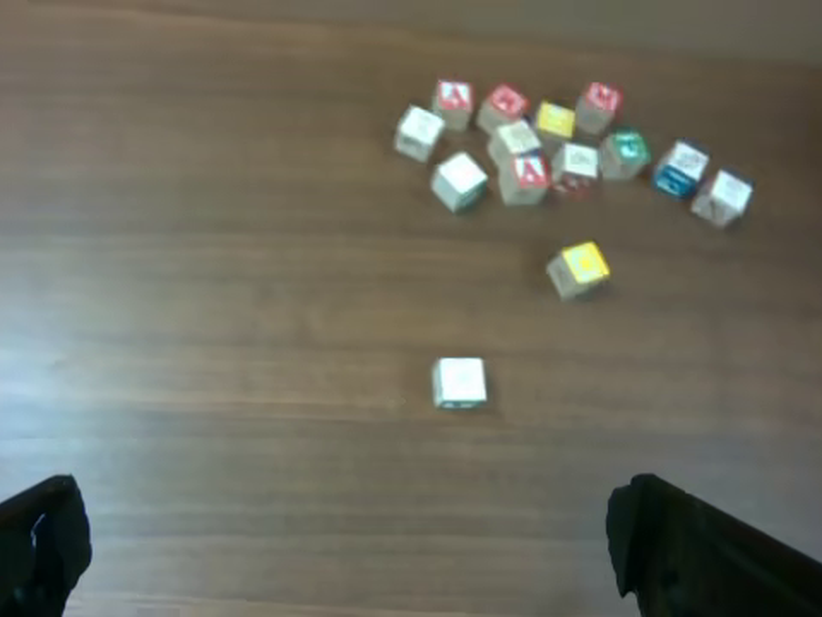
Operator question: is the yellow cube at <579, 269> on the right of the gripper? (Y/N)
Y
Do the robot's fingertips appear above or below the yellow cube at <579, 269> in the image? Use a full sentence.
The robot's fingertips appear below the yellow cube at <579, 269> in the image.
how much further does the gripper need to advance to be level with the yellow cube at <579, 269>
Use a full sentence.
For the fingertips to be even with the yellow cube at <579, 269>, the arm must advance 33.8 cm.
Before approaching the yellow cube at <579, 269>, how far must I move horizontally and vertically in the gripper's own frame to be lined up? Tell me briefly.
Go 17.5 cm right and 9.3 cm down.
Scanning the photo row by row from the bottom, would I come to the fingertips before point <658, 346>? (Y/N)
Y.
